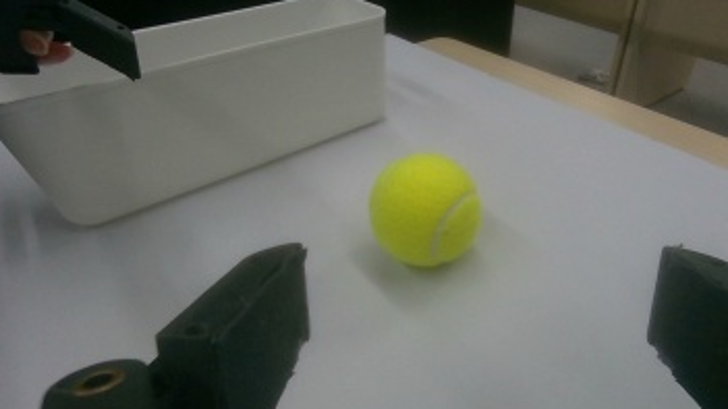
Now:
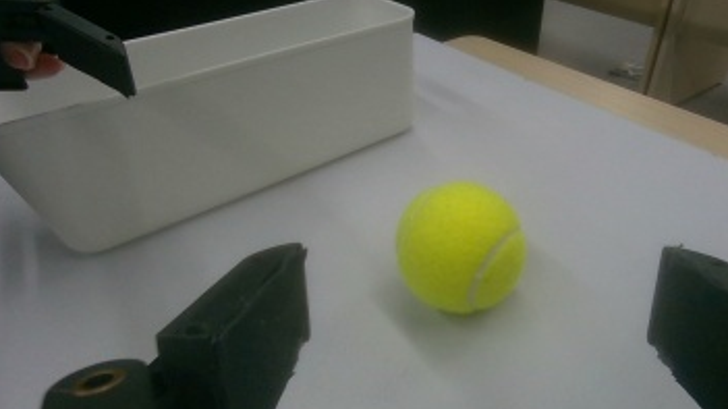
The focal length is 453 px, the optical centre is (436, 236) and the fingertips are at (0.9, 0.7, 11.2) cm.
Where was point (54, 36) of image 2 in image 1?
[70, 25]
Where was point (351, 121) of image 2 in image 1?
[329, 110]
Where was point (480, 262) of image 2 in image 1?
[440, 217]
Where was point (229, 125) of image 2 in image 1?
[220, 110]
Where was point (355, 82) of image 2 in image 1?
[332, 73]
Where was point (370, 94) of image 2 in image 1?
[346, 85]
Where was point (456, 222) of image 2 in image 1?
[421, 184]
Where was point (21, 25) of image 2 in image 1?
[38, 16]
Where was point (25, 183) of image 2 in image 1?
[31, 158]
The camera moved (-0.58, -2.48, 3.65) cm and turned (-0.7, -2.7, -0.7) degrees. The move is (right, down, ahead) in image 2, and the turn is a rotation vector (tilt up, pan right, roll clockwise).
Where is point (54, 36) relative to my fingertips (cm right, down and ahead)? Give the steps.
In image 1: (70, 25)
Lens distortion: small
With the camera's turn undone = (70, 25) rotated by (0.7, 2.7, 0.7) degrees = (105, 22)
Parallax in x = 105 − 54 = 51 px
Pixels from centre = 105 − 436 = -331 px
Depth = (focal length × move right − pixels from centre × move ahead) / parallax = (453 × (-0.58) − (-331) × 3.65) / 51 = (-262.74 − (-1208.15)) / 51 = 945.41 / 51 = 18.5 cm
Right of the camera = (x − centre x) × depth / focal length = (54 − 436) × 18.5 / 453 = -15.6 cm
Down from the camera = (y − centre y) × depth / focal length = (36 − 236) × 18.5 / 453 = -8.2 cm
Offset = (right, down, depth) − fingertips = (-15.6, -8.2, 18.5) − (0.9, 0.7, 11.2) = (-16.5, -8.9, 7.3) cm
If I closed now, would that point be between the fingertips? no
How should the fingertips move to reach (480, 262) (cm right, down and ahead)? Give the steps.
In image 1: (440, 217)
Lens distortion: small
With the camera's turn undone = (440, 217) rotated by (0.7, 2.7, 0.7) degrees = (462, 212)
Parallax in y = 212 − 262 = -50 px
Pixels from centre = 212 − 236 = -24 px
Depth = (focal length × move down − pixels from centre × move ahead) / parallax = (453 × (-2.48) − (-24) × 3.65) / (-50) = (-1123.44 − (-87.6)) / (-50) = -1035.84 / (-50) = 20.7 cm
Right of the camera = (x − centre x) × depth / focal length = (480 − 436) × 20.7 / 453 = 2.0 cm
Down from the camera = (y − centre y) × depth / focal length = (262 − 236) × 20.7 / 453 = 1.2 cm
Offset = (right, down, depth) − fingertips = (2.0, 1.2, 20.7) − (0.9, 0.7, 11.2) = (1.1, 0.5, 9.5) cm
If I closed now, would that point be between the fingertips? no
